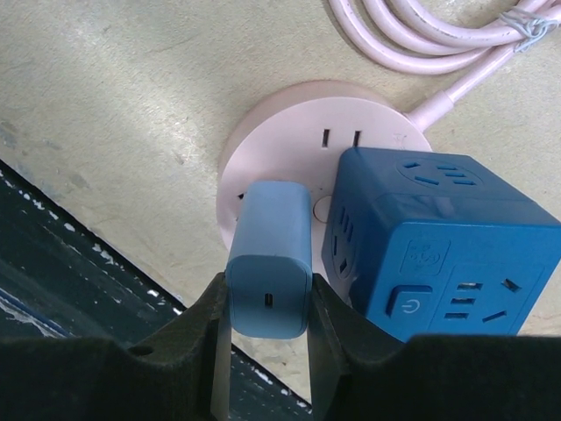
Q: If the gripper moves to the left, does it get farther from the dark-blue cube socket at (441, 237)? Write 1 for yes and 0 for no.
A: 1
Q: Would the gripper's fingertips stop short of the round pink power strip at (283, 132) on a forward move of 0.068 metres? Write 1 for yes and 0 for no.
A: 0
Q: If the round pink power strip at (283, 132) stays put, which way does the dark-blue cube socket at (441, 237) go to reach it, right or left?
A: Left.
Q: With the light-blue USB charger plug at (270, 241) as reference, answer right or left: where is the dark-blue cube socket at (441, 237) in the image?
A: Right.
